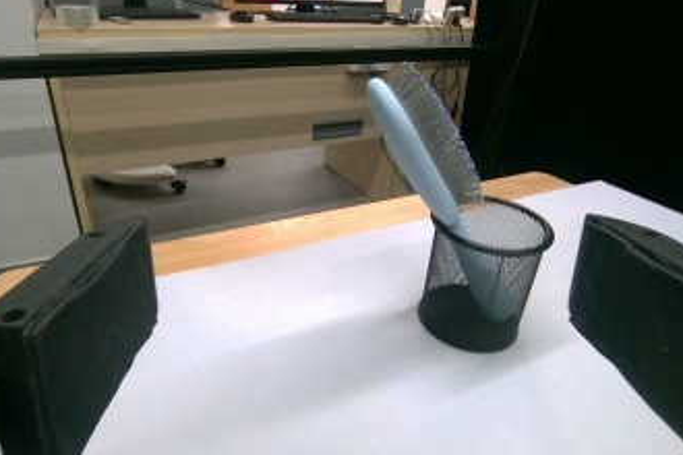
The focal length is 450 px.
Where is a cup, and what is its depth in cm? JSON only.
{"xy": [481, 263], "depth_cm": 31.8}
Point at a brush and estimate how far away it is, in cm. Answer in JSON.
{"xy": [417, 127], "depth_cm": 28.3}
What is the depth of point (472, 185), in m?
0.30
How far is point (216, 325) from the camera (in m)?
0.37
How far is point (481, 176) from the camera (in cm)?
162.3
